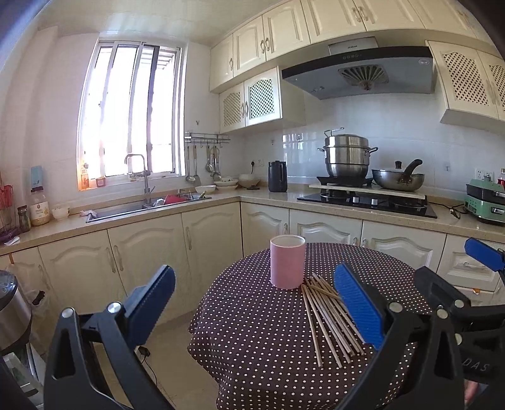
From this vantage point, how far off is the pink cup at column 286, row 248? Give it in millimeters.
402 millimeters from the camera.
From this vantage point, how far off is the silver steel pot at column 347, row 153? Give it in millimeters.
944 millimeters from the camera.
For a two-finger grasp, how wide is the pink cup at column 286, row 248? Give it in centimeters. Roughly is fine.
Around 8 centimeters, I'd say.
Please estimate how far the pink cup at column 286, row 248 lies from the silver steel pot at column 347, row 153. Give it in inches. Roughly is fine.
Around 32 inches.
